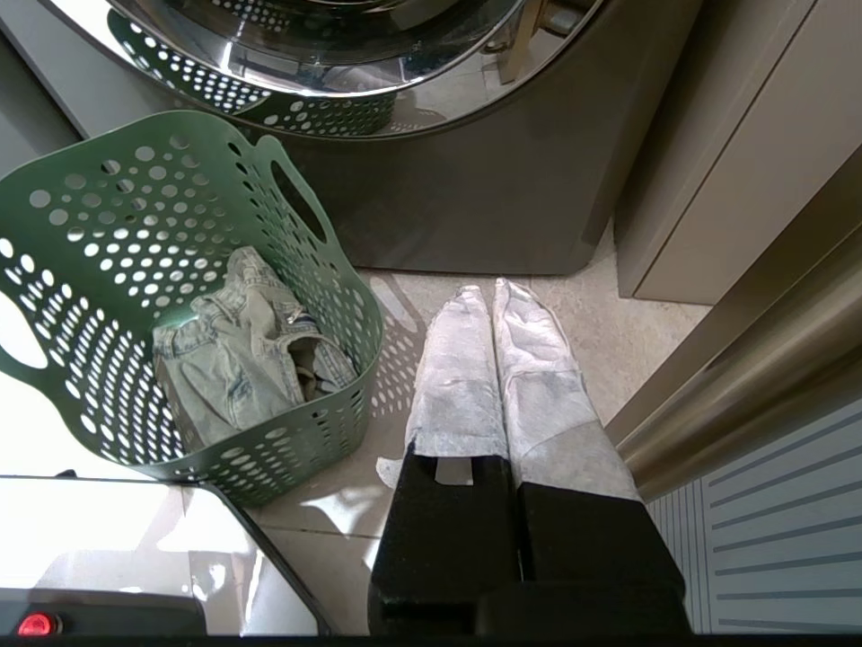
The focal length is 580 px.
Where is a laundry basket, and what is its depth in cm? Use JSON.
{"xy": [109, 227], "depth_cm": 69.4}
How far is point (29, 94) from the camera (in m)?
0.69
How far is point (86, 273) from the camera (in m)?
0.70
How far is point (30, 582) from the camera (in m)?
0.48
